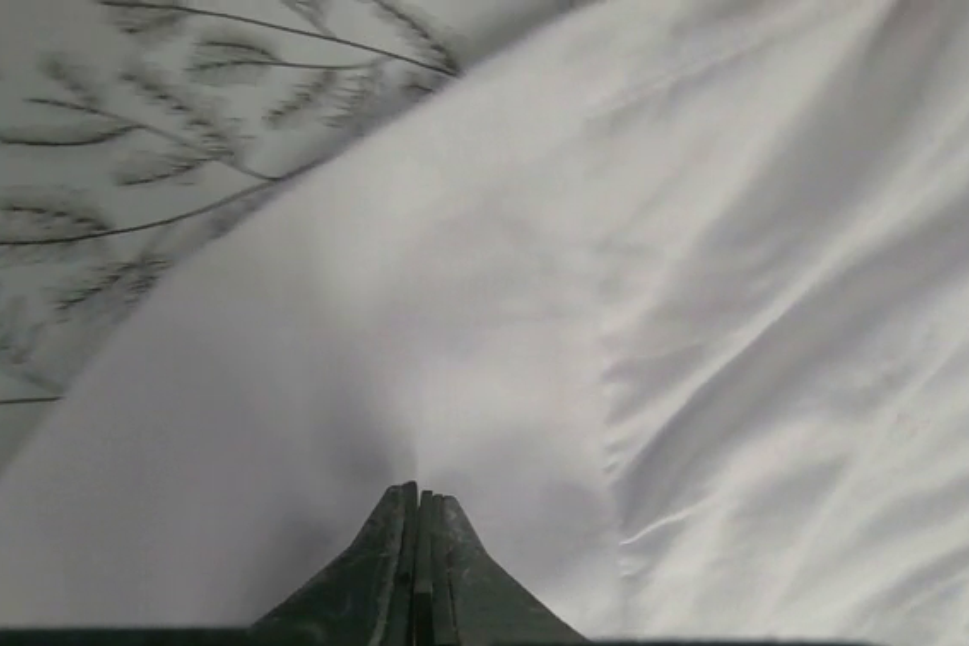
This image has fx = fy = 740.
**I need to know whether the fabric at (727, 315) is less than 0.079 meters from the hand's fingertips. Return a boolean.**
False

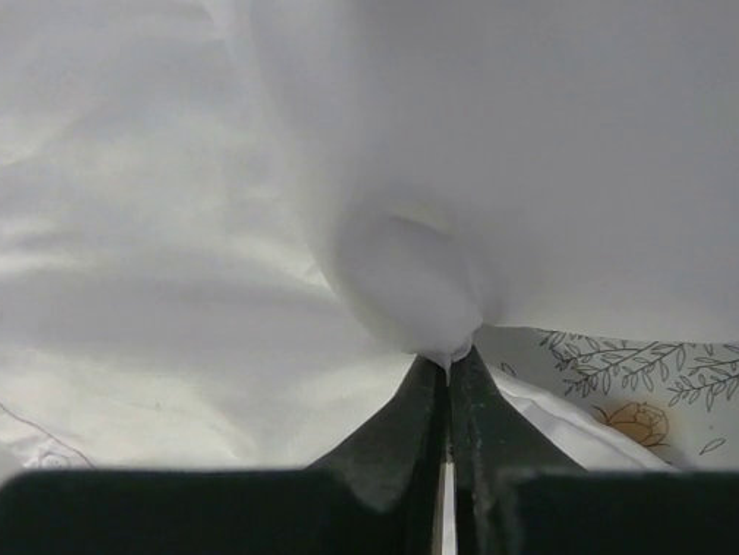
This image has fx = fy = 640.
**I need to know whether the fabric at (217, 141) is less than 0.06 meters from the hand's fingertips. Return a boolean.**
False

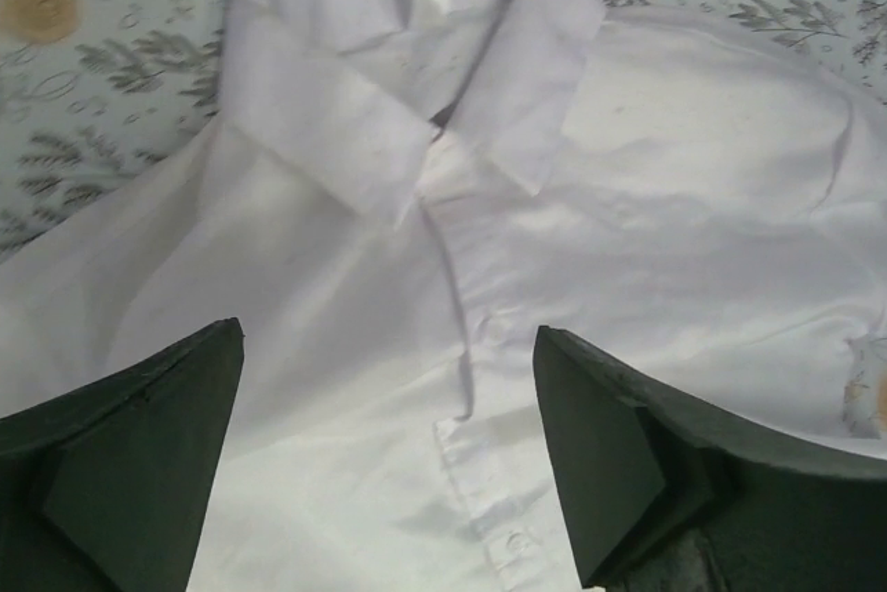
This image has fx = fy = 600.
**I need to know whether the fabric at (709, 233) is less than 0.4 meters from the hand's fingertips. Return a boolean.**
True

